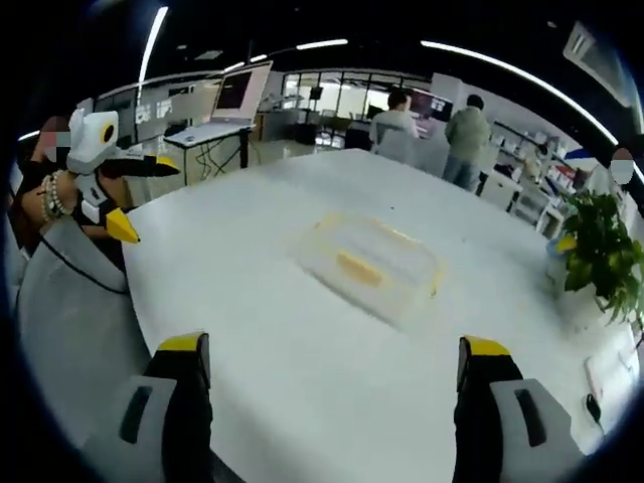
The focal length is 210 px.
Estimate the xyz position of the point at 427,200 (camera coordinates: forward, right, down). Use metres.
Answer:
(0.657, 0.328, -0.148)

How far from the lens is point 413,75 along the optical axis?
129.42 inches

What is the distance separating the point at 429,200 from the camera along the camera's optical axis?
65.9 centimetres

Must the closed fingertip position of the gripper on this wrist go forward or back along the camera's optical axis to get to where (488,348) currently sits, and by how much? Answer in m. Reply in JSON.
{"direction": "back", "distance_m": 0.055}

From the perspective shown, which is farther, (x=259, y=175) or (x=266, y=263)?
(x=259, y=175)

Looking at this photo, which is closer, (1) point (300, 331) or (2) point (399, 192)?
(1) point (300, 331)

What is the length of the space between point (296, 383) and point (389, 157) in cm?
149.5

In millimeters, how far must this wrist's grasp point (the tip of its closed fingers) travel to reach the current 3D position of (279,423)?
135

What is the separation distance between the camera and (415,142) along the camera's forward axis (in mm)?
1287

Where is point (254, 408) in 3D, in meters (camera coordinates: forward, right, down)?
(0.156, -0.076, 0.163)

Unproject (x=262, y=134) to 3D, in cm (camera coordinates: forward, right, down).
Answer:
(440.0, -161.5, -262.4)

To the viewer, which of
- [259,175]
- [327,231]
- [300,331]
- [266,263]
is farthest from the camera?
[259,175]

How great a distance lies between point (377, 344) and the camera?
237mm

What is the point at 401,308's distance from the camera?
287 millimetres

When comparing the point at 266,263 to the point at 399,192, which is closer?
the point at 266,263

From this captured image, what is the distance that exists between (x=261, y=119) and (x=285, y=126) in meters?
0.621

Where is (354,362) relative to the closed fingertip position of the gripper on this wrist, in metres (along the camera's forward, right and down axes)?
(0.088, 0.017, 0.079)

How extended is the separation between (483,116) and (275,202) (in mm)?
2600

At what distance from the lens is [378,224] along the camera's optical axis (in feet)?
1.541

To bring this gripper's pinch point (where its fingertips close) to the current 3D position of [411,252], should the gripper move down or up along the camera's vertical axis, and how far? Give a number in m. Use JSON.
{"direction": "up", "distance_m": 0.041}

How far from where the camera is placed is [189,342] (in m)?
0.081

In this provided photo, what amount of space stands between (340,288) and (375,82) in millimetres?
5149

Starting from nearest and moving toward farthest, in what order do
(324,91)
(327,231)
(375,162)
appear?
(327,231) → (375,162) → (324,91)

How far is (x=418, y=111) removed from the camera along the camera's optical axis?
282.5 centimetres

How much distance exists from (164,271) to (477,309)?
534 mm

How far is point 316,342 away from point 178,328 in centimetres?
18.0

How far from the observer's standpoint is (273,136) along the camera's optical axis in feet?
14.872
